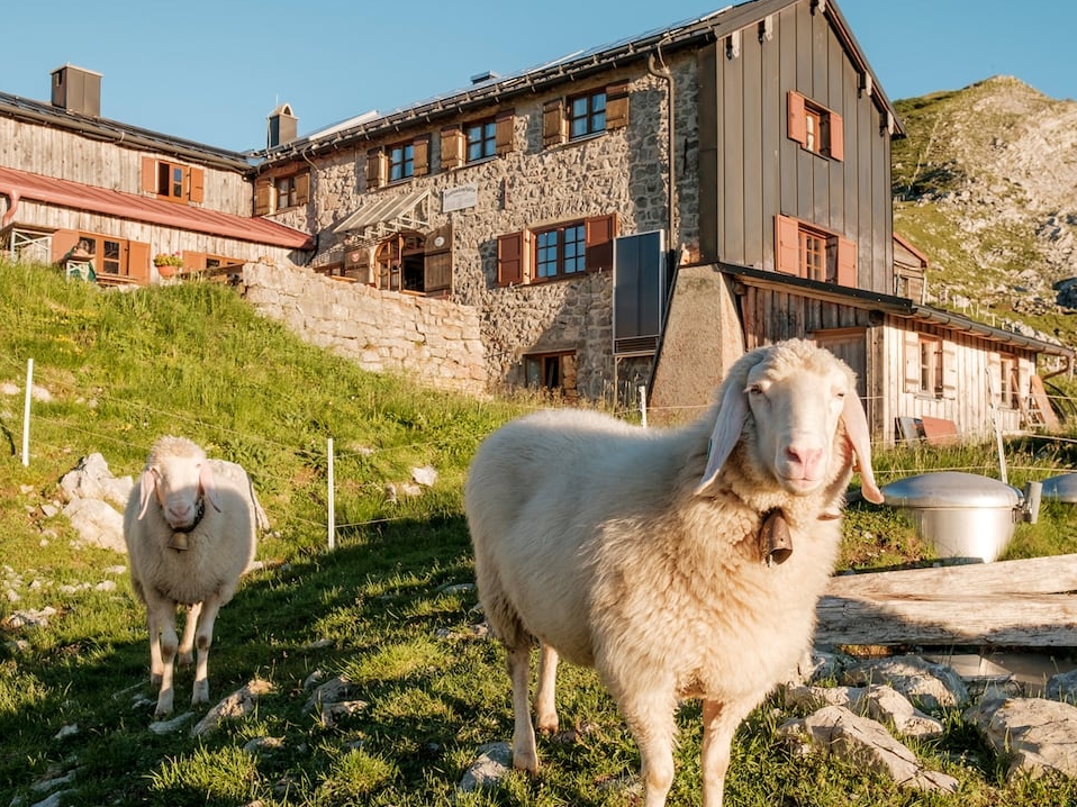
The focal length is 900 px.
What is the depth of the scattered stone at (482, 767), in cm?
460.9
